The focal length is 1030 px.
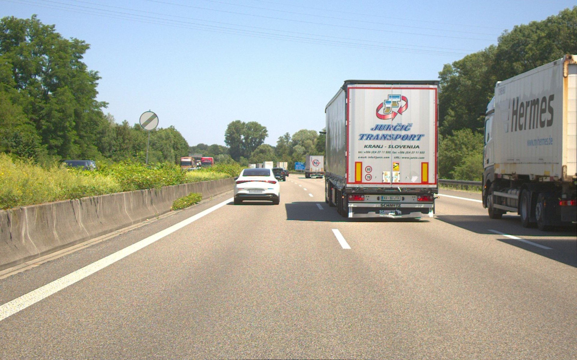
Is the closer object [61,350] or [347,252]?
[61,350]

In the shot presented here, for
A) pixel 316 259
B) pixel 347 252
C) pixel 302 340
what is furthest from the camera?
pixel 347 252

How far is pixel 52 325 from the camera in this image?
9.83 m

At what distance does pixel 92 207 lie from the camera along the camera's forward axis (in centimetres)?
2131

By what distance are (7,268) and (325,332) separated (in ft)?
21.9

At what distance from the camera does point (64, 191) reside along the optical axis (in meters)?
19.7

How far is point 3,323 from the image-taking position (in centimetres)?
998

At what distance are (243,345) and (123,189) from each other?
16997mm

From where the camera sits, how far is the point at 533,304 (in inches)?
459

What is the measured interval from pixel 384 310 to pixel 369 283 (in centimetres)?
251

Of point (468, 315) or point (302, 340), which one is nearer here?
point (302, 340)

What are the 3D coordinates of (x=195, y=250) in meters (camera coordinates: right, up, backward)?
(-1.67, -1.34, -18.78)

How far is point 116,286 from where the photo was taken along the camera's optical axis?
1312 centimetres

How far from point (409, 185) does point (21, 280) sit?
1510 cm

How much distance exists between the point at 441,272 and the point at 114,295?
17.1ft

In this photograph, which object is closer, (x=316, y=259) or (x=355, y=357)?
(x=355, y=357)

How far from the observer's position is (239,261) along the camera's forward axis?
16685mm

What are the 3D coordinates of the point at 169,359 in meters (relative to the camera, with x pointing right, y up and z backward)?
(-0.92, -1.44, -8.11)

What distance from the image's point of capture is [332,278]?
14.1 metres

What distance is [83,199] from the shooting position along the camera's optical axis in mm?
20416

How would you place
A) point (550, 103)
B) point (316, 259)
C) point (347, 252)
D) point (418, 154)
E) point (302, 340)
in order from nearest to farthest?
point (302, 340) < point (316, 259) < point (347, 252) < point (550, 103) < point (418, 154)

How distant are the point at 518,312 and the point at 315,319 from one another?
224 cm

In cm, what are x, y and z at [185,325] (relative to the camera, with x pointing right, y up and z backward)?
(-97, -143, -993)
